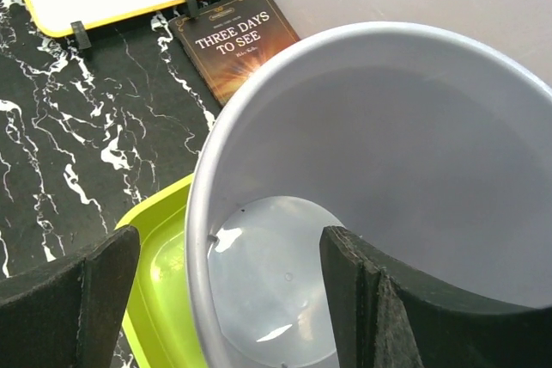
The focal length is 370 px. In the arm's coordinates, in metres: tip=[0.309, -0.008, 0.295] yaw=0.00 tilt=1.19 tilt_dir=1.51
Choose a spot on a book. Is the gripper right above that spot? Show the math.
Book: at (239, 31)
Going straight down, the gripper lands at: (199, 282)
Offset right in the picture ≈ 0.044 m
Offset up in the picture ≈ 0.332 m
Picture right, in the arm's axes = (cos(yaw), sin(yaw)) = (cos(0.00), sin(0.00)) = (1.000, 0.000)
Picture up, in the arm's axes = (-sin(yaw), cos(yaw)) = (0.000, 1.000)
Move = offset right × picture right + offset up × picture up = 0.044 × (1.000, 0.000) + 0.332 × (0.000, 1.000) = (0.044, 0.332) m
Goal = tip + move = (0.309, -0.008) + (0.044, 0.332) = (0.353, 0.324) m
Length of the move = √(0.044² + 0.332²) = 0.335 m
Lined up (within 0.02 m)? 0.335 ≥ 0.02, so no
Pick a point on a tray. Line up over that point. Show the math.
Tray: at (159, 328)
Going straight down, the gripper lands at: (199, 282)
Offset right in the picture ≈ -0.040 m
Offset up in the picture ≈ -0.049 m
Picture right, in the arm's axes = (cos(yaw), sin(yaw)) = (cos(0.00), sin(0.00)) = (1.000, 0.000)
Picture up, in the arm's axes = (-sin(yaw), cos(yaw)) = (0.000, 1.000)
Move = offset right × picture right + offset up × picture up = -0.040 × (1.000, 0.000) + (-0.049) × (0.000, 1.000) = (-0.040, -0.049) m
Goal = tip + move = (0.309, -0.008) + (-0.040, -0.049) = (0.269, -0.057) m
Length of the move = √((-0.040)² + (-0.049)²) = 0.063 m
Lined up before moving (within 0.02 m)? 0.063 ≥ 0.02, so no
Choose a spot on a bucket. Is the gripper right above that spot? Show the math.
Bucket: at (391, 134)
Going straight down, the gripper lands at: (199, 282)
Offset right in the picture ≈ 0.124 m
Offset up in the picture ≈ 0.087 m
Picture right, in the arm's axes = (cos(yaw), sin(yaw)) = (cos(0.00), sin(0.00)) = (1.000, 0.000)
Picture up, in the arm's axes = (-sin(yaw), cos(yaw)) = (0.000, 1.000)
Move = offset right × picture right + offset up × picture up = 0.124 × (1.000, 0.000) + 0.087 × (0.000, 1.000) = (0.124, 0.087) m
Goal = tip + move = (0.309, -0.008) + (0.124, 0.087) = (0.433, 0.079) m
Length of the move = √(0.124² + 0.087²) = 0.151 m
Lined up (within 0.02 m)? 0.151 ≥ 0.02, so no
